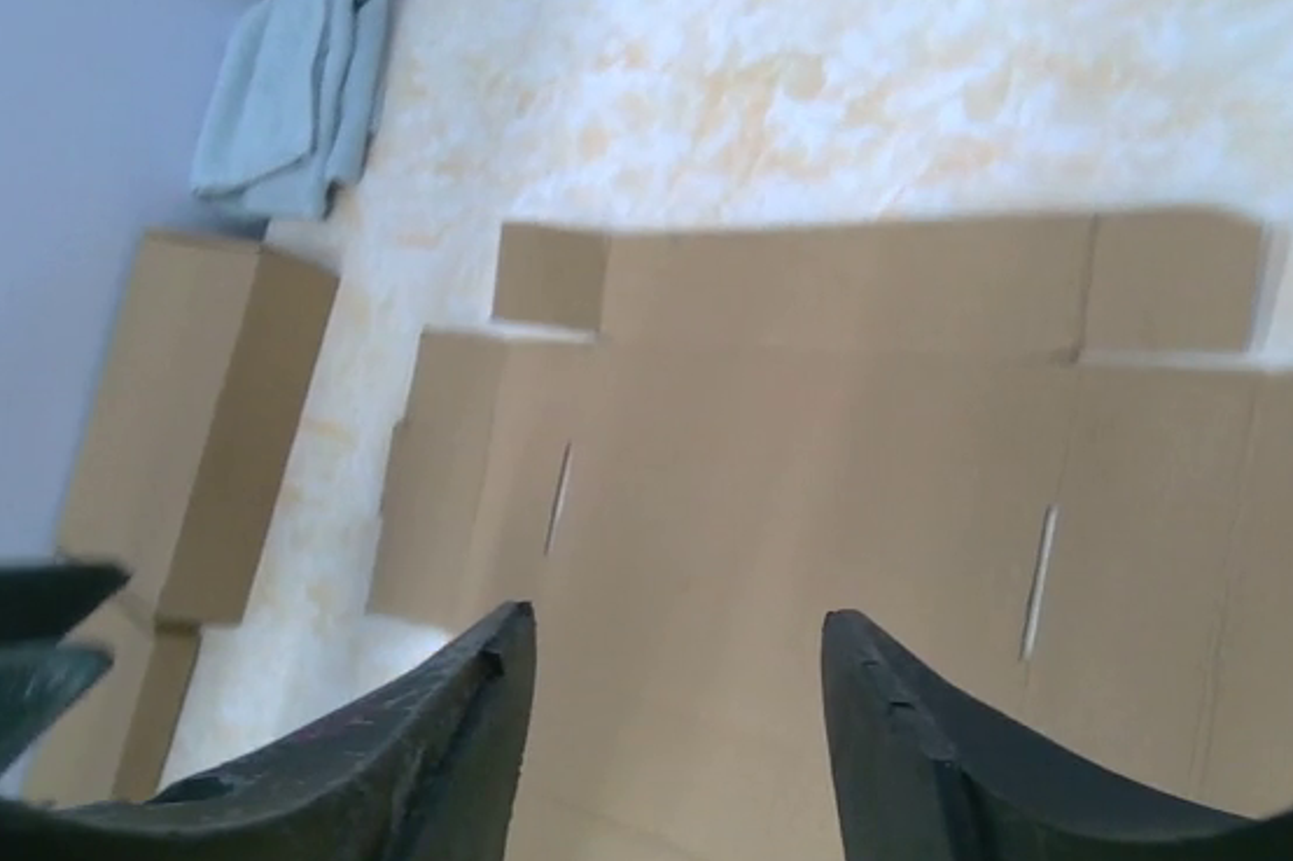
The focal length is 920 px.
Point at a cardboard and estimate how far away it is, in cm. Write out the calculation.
Pixel: (190, 432)
Endpoints: (141, 602), (245, 243)
Size in the image = sqrt((245 - 141)^2 + (602 - 243)^2) = 374 px
Physical size: about 25.6 cm
Depth = focal length * physical size / size in the image = 920 * 25.6 / 374 = 63.0 cm
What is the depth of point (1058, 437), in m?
0.36
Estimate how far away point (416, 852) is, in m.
0.09
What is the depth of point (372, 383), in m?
0.61
